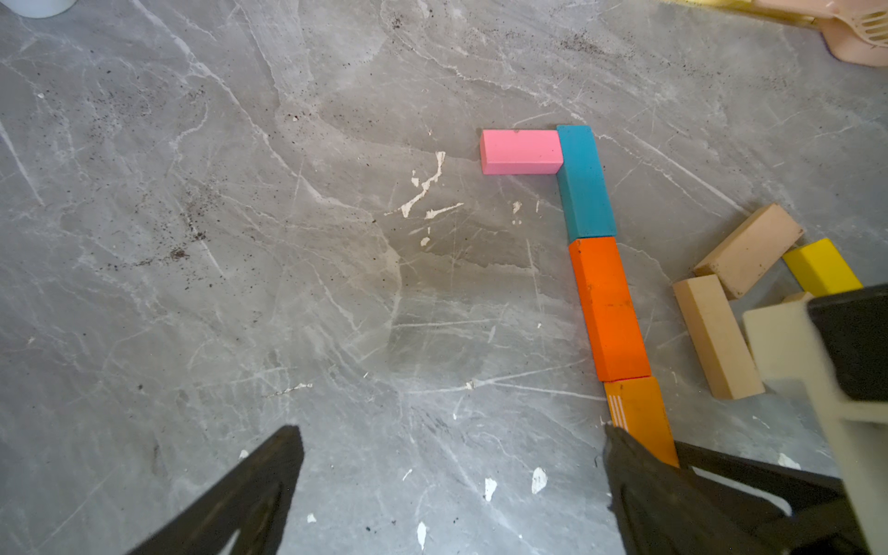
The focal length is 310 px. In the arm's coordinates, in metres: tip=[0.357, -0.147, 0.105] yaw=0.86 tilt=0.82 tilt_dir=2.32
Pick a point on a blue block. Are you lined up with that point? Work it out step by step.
Blue block: at (584, 199)
Spot straight below the gripper: (428, 416)
Error right in the image ≈ 0.111 m
Error up in the image ≈ 0.136 m
Image right, in the arm's axes = (cos(yaw), sin(yaw)) = (cos(0.86), sin(0.86)) = (0.652, 0.758)
Image up, in the arm's axes = (-sin(yaw), cos(yaw)) = (-0.758, 0.652)
Move = error right × image right + error up × image up = 0.111 × (0.652, 0.758) + 0.136 × (-0.758, 0.652) = (-0.031, 0.173) m
Target = tip + move = (0.357, -0.147) + (-0.031, 0.173) = (0.326, 0.026) m
Distance to move = √((-0.031)² + 0.173²) = 0.176 m
Lined up (within 0.02 m)? 0.176 ≥ 0.02, so no
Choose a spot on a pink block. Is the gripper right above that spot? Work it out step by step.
Pink block: at (516, 151)
Spot straight below the gripper: (428, 416)
Error right in the image ≈ 0.062 m
Error up in the image ≈ 0.171 m
Image right, in the arm's axes = (cos(yaw), sin(yaw)) = (cos(0.86), sin(0.86)) = (0.652, 0.758)
Image up, in the arm's axes = (-sin(yaw), cos(yaw)) = (-0.758, 0.652)
Move = error right × image right + error up × image up = 0.062 × (0.652, 0.758) + 0.171 × (-0.758, 0.652) = (-0.089, 0.158) m
Target = tip + move = (0.357, -0.147) + (-0.089, 0.158) = (0.268, 0.011) m
Distance to move = √((-0.089)² + 0.158²) = 0.181 m
Lined up (within 0.02 m)? 0.181 ≥ 0.02, so no
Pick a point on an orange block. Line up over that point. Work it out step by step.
Orange block: at (608, 313)
Spot straight below the gripper: (428, 416)
Error right in the image ≈ 0.117 m
Error up in the image ≈ 0.057 m
Image right, in the arm's axes = (cos(yaw), sin(yaw)) = (cos(0.86), sin(0.86)) = (0.652, 0.758)
Image up, in the arm's axes = (-sin(yaw), cos(yaw)) = (-0.758, 0.652)
Move = error right × image right + error up × image up = 0.117 × (0.652, 0.758) + 0.057 × (-0.758, 0.652) = (0.033, 0.126) m
Target = tip + move = (0.357, -0.147) + (0.033, 0.126) = (0.390, -0.021) m
Distance to move = √(0.033² + 0.126²) = 0.130 m
Already lined up (within 0.02 m)? 0.130 ≥ 0.02, so no
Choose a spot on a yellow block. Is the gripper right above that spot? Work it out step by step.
Yellow block: at (809, 257)
Spot straight below the gripper: (428, 416)
Error right in the image ≈ 0.283 m
Error up in the image ≈ 0.099 m
Image right, in the arm's axes = (cos(yaw), sin(yaw)) = (cos(0.86), sin(0.86)) = (0.652, 0.758)
Image up, in the arm's axes = (-sin(yaw), cos(yaw)) = (-0.758, 0.652)
Move = error right × image right + error up × image up = 0.283 × (0.652, 0.758) + 0.099 × (-0.758, 0.652) = (0.109, 0.279) m
Target = tip + move = (0.357, -0.147) + (0.109, 0.279) = (0.466, 0.132) m
Distance to move = √(0.109² + 0.279²) = 0.300 m
Lined up (within 0.02 m)? 0.300 ≥ 0.02, so no
